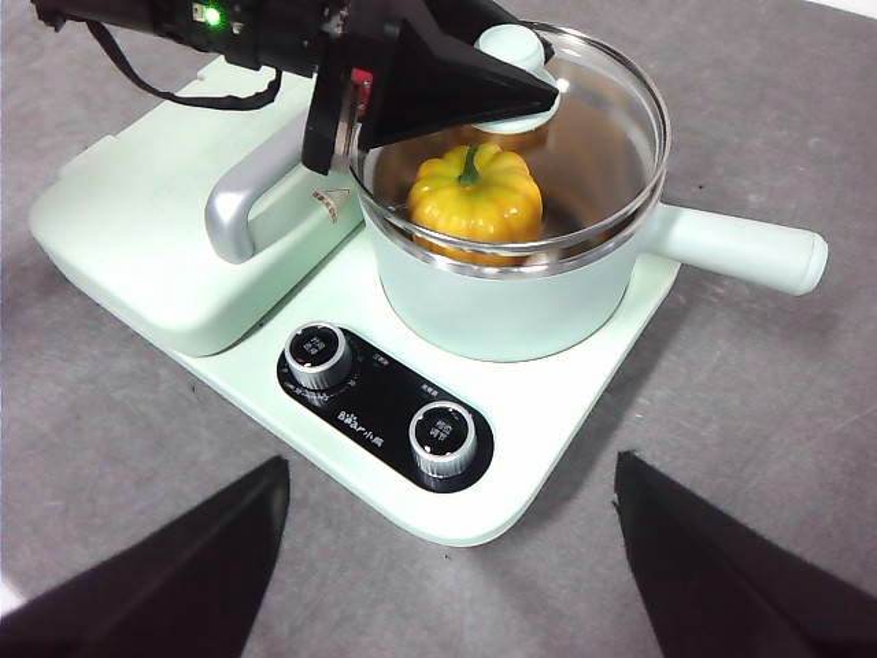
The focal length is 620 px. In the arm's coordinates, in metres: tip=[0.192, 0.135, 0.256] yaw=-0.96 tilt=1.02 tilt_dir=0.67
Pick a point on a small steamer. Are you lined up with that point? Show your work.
Small steamer: at (509, 310)
Where the gripper would land if lowered straight down: below the picture
Error right in the picture ≈ 0.018 m
Error up in the picture ≈ 0.139 m
Picture right, in the arm's axes = (cos(yaw), sin(yaw)) = (cos(-0.96), sin(-0.96)) = (0.574, -0.819)
Picture up, in the arm's axes = (-sin(yaw), cos(yaw)) = (0.819, 0.574)
Move = error right × picture right + error up × picture up = 0.018 × (0.574, -0.819) + 0.139 × (0.819, 0.574) = (0.124, 0.065) m
Goal = tip + move = (0.192, 0.135) + (0.124, 0.065) = (0.316, 0.200) m
Distance to move = √(0.124² + 0.065²) = 0.140 m
Lined up (within 0.02 m)? 0.140 ≥ 0.02, so no
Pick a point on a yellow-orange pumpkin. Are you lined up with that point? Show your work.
Yellow-orange pumpkin: at (476, 192)
Where the gripper would land if lowered straight down: below the picture
Error right in the picture ≈ 0.004 m
Error up in the picture ≈ 0.219 m
Picture right, in the arm's axes = (cos(yaw), sin(yaw)) = (cos(-0.96), sin(-0.96)) = (0.574, -0.819)
Picture up, in the arm's axes = (-sin(yaw), cos(yaw)) = (0.819, 0.574)
Move = error right × picture right + error up × picture up = 0.004 × (0.574, -0.819) + 0.219 × (0.819, 0.574) = (0.182, 0.122) m
Goal = tip + move = (0.192, 0.135) + (0.182, 0.122) = (0.374, 0.257) m
Distance to move = √(0.182² + 0.122²) = 0.219 m
Lined up (within 0.02 m)? 0.219 ≥ 0.02, so no
